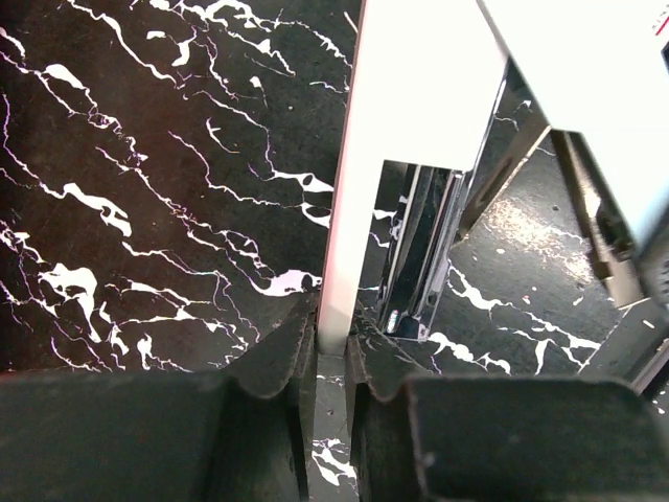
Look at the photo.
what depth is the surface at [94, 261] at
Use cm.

I'd say 26.0 cm.

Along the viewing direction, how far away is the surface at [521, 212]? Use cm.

Close to 23.7 cm.

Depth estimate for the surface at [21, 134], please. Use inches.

Its depth is about 10.1 in.

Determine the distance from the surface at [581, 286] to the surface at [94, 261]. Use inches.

They're about 11.9 in apart.

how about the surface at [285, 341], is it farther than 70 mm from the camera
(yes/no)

Yes

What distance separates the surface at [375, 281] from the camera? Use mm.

It's roughly 247 mm from the lens.

